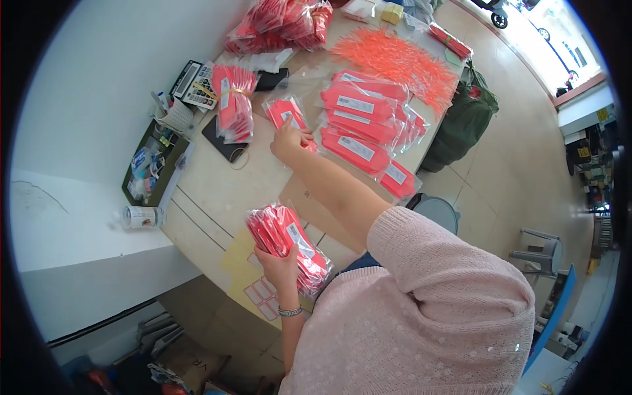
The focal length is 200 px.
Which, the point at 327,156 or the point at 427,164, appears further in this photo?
the point at 427,164

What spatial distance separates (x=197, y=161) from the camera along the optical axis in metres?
0.53

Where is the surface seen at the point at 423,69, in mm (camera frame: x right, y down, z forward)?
(368, -454, 538)

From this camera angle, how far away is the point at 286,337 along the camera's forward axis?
33.8cm

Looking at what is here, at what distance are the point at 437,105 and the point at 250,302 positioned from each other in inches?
33.22

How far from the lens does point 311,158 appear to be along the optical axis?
0.34 m

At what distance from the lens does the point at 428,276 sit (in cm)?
15.6

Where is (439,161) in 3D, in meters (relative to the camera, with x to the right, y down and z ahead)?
(0.714, -0.219, 1.034)

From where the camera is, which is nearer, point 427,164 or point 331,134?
point 331,134

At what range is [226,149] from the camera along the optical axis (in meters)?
0.52

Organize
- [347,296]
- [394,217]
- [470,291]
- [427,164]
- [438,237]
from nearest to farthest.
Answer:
[470,291] → [438,237] → [394,217] → [347,296] → [427,164]

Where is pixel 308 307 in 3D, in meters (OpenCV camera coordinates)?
(-0.025, 0.252, 0.415)

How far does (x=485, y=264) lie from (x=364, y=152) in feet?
1.37

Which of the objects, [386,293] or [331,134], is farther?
[331,134]

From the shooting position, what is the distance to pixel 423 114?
52.9 cm

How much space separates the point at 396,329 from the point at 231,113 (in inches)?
20.50

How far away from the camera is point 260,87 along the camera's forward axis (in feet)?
1.67

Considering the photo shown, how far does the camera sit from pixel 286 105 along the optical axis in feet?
1.69

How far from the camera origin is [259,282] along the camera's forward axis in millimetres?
509

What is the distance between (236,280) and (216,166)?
331 mm

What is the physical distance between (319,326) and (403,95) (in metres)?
0.61

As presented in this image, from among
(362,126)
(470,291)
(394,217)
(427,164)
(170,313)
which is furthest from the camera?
(170,313)

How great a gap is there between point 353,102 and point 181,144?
52.6 cm
